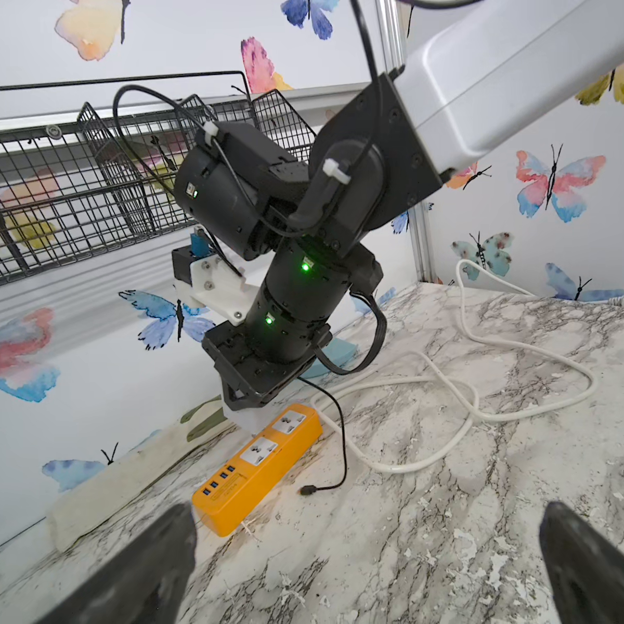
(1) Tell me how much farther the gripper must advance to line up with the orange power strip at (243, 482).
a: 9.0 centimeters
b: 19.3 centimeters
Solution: b
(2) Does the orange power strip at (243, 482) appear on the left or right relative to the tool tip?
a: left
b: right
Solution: a
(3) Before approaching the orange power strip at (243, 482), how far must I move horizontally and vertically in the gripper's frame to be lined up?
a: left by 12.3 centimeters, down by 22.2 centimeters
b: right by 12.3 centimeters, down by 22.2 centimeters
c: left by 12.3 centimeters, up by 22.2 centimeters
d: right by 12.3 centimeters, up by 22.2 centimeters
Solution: a
